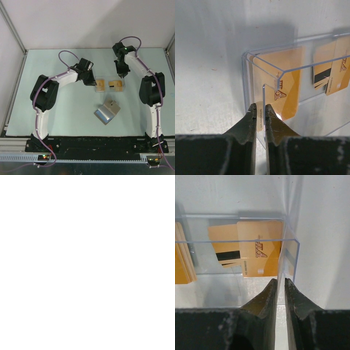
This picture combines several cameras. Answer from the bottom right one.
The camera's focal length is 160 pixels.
Depth to the credit cards at column 258, row 253, please. A rough figure will do. Answer: 8 inches
In the real world, how wide is the credit cards at column 258, row 253? A rough figure will do. Answer: 3 inches
